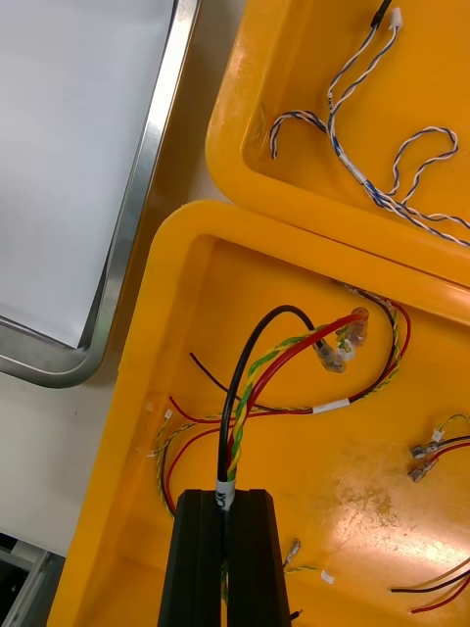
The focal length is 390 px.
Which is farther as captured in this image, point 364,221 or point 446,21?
point 446,21

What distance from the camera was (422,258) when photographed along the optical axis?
164mm

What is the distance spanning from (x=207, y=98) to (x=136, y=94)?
0.131ft

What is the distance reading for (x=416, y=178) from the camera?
207mm

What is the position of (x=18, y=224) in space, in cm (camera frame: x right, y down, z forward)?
(-13.3, -5.6, 24.4)

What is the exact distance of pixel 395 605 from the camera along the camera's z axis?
11.35 inches

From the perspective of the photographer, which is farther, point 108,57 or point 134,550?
point 134,550

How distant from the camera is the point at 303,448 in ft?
0.863

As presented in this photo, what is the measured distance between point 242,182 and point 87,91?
0.126 m

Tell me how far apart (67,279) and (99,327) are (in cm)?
4.8

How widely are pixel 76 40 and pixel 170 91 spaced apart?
2.99 inches

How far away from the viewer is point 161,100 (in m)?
0.188

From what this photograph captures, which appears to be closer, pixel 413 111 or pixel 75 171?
pixel 413 111

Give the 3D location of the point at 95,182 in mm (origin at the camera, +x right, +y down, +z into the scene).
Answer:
(-79, -79, 232)

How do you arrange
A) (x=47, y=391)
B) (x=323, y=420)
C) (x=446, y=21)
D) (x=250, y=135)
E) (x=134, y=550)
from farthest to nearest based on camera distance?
(x=134, y=550)
(x=47, y=391)
(x=323, y=420)
(x=446, y=21)
(x=250, y=135)

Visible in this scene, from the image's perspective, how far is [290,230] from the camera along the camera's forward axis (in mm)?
165

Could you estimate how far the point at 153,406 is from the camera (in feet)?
0.846

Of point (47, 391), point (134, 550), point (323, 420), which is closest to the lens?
point (323, 420)

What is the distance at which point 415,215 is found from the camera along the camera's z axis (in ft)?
0.690

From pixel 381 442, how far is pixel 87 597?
0.217 meters

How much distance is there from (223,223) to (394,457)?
198mm

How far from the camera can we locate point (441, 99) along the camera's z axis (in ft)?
0.662

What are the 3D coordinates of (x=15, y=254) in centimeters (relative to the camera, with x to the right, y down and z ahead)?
(-13.7, -3.8, 24.9)
